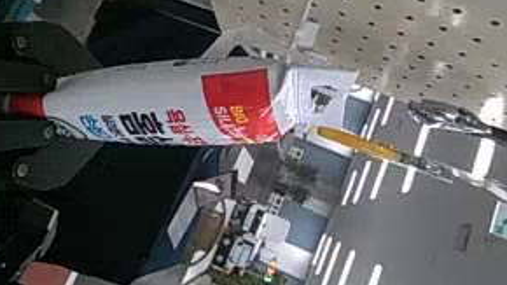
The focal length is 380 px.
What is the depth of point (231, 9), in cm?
44.8
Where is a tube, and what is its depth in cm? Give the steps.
Pixel: (173, 107)
Edge pixels: (151, 63), (151, 144)
Span in the image = 144 - 63 = 81 px
Physical span ~ 2.2 cm
Distance = focal length * physical span / span in the image = 380 * 2.2 / 81 = 10.3 cm
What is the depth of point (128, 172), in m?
1.520
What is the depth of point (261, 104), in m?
0.087
